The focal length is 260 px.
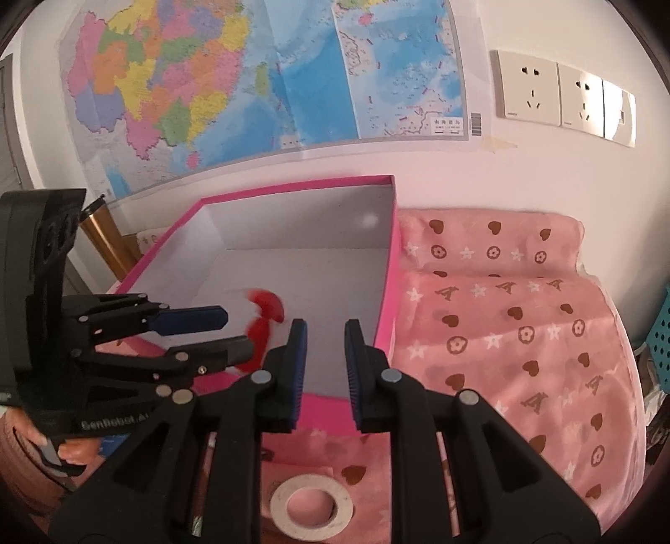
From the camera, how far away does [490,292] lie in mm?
252

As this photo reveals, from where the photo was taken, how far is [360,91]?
0.244 meters

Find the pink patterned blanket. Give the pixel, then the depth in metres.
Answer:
(503, 335), 0.201 metres

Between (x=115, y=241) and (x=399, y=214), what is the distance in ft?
1.824

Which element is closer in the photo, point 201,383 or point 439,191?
point 201,383

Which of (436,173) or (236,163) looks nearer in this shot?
(436,173)

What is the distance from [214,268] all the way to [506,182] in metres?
0.446

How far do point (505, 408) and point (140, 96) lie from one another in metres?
0.660

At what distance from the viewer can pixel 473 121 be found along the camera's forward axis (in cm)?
22.5

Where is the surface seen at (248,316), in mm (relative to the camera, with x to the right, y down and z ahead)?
(-93, 66, 301)

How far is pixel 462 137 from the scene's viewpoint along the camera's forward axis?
24.2cm

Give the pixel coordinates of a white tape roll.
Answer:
(312, 506)

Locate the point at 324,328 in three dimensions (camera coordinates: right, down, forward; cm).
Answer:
(0.0, 6.9, 26.4)

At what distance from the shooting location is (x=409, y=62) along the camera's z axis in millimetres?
205

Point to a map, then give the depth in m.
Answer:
(251,84), 0.265 m

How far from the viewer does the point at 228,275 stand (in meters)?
0.376

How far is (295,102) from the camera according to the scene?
10.68 inches

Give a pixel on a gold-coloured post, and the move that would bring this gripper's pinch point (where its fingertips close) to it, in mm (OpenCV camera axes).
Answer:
(105, 239), offset (-462, -86, 265)

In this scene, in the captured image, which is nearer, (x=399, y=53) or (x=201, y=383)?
(x=201, y=383)

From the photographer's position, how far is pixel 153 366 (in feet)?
0.302

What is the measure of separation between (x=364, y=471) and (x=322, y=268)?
0.807 feet
